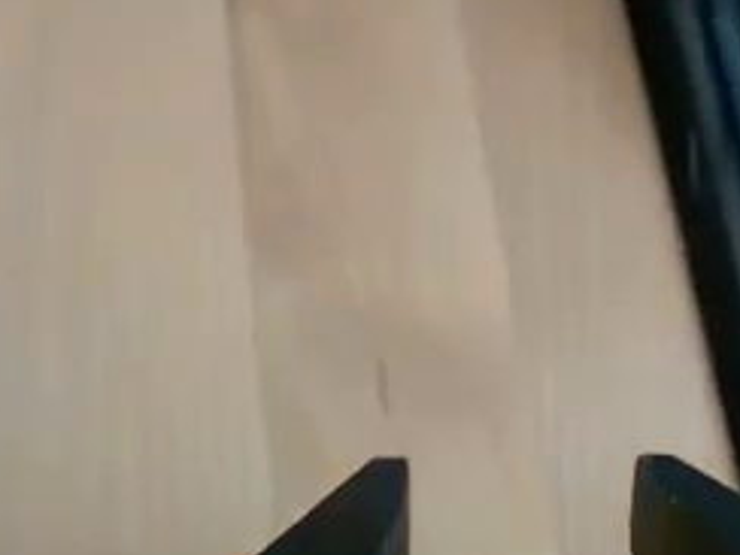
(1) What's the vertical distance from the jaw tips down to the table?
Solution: The tips are 4.0 cm up.
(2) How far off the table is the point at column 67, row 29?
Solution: It's 0.0 cm up.
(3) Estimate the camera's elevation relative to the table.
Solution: The camera is at 13.1 cm.
